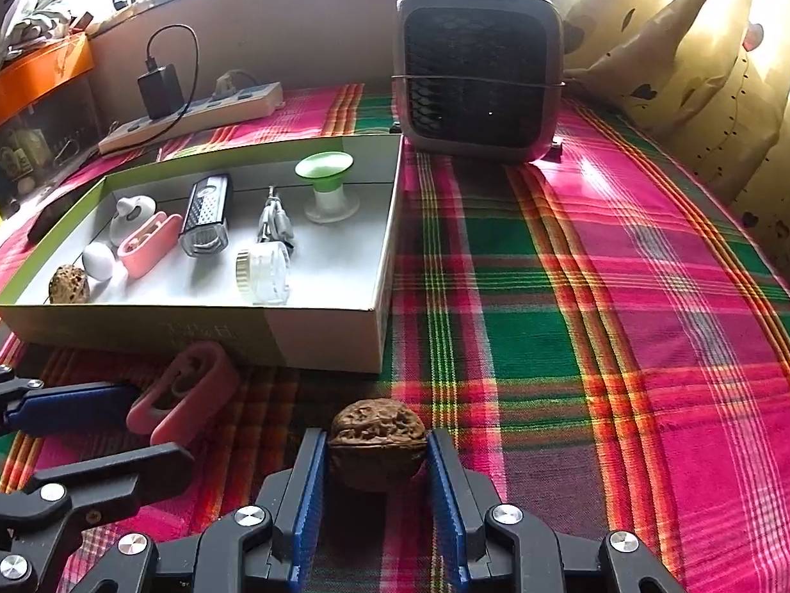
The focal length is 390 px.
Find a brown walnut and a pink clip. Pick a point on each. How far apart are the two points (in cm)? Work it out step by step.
Brown walnut: pixel (376, 424), depth ≈ 10.9 cm
Pink clip: pixel (186, 396), depth ≈ 12.9 cm
Gap across the image ≈ 6.8 cm
Depth gap = 12.9 - 10.9 = 2.0 cm
Distance = sqrt(gap across the image^2 + depth gap^2) = sqrt(6.8^2 + 2.0^2) = 7.1 cm
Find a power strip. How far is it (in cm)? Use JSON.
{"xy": [197, 110], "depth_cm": 37.2}
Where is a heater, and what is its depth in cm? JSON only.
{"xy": [478, 79], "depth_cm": 20.2}
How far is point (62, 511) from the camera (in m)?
0.068
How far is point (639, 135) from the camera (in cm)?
32.1
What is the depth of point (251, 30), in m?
0.417
